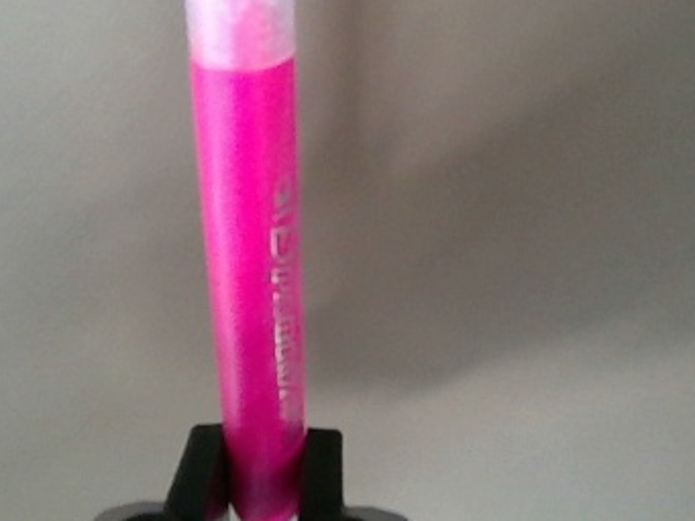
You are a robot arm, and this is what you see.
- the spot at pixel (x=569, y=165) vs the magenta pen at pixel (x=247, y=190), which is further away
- The spot at pixel (x=569, y=165)
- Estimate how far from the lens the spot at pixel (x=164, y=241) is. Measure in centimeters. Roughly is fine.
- 18 centimeters
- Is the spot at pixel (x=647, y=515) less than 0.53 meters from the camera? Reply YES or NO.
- YES
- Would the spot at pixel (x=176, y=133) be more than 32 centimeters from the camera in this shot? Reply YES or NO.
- NO
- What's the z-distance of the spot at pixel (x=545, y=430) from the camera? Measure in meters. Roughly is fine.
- 0.20 meters
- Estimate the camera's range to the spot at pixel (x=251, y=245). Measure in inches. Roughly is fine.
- 5 inches
